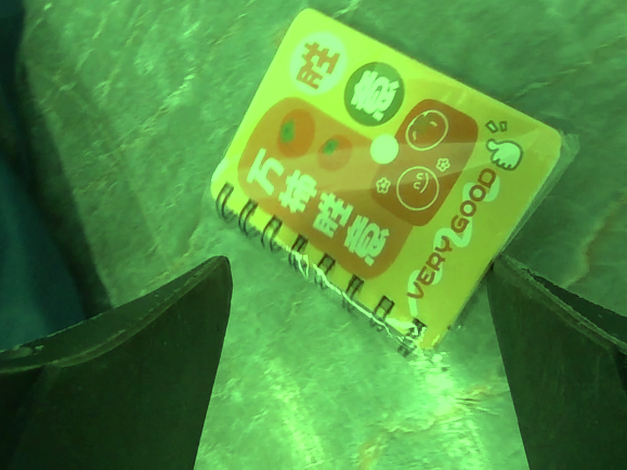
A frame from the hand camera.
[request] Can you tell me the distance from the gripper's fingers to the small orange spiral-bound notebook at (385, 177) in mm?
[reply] 30 mm
